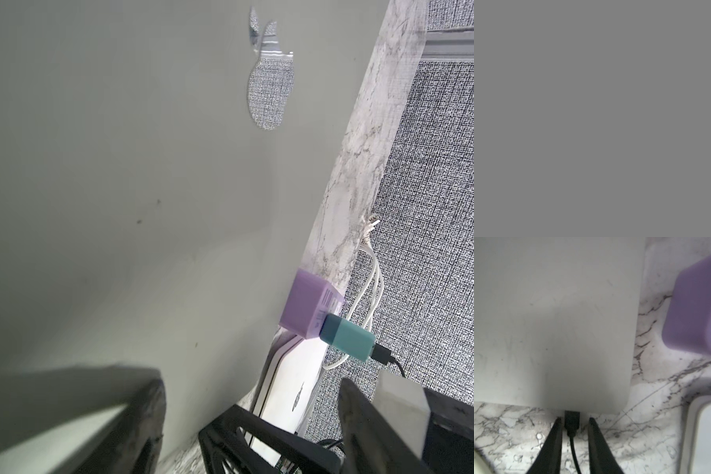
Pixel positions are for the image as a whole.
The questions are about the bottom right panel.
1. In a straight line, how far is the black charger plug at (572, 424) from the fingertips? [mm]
I estimate 7 mm.
